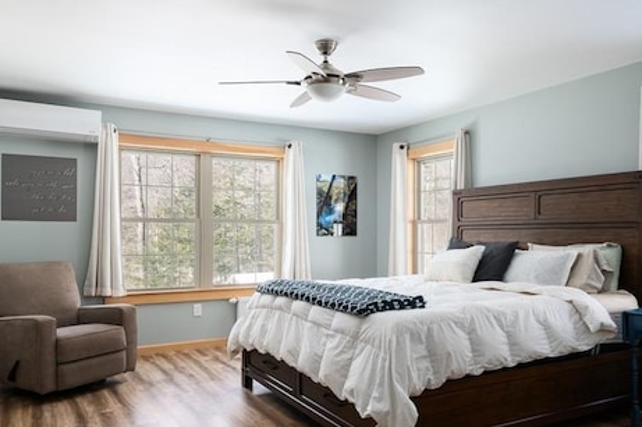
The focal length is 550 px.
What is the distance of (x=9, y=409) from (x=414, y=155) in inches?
174

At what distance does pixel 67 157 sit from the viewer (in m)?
5.25

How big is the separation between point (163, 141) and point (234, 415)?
309cm

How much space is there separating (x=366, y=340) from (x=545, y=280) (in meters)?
1.74

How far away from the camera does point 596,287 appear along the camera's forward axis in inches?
143

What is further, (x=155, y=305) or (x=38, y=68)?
(x=155, y=305)

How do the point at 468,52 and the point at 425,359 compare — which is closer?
the point at 425,359

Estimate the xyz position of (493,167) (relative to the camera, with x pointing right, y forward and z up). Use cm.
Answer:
(163, 508, 43)

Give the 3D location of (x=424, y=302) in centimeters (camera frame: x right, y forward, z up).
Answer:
(56, 290, -48)

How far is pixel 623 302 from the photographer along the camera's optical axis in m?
3.45

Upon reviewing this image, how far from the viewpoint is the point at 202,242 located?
584 cm

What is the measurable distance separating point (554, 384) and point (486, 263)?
1319 millimetres

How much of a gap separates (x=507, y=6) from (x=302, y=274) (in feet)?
12.5

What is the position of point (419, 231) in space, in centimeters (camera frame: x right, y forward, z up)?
(114, 623, -21)

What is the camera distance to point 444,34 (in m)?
3.41

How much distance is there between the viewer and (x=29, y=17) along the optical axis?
3.30 meters

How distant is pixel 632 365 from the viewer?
320 cm

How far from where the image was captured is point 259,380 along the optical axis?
3919 mm

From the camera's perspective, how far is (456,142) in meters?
5.37

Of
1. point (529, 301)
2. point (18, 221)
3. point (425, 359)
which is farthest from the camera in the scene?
point (18, 221)

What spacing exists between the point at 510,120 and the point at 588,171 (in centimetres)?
99

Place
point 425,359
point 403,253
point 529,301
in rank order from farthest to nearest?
point 403,253, point 529,301, point 425,359

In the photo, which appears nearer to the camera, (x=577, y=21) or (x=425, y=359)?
(x=425, y=359)
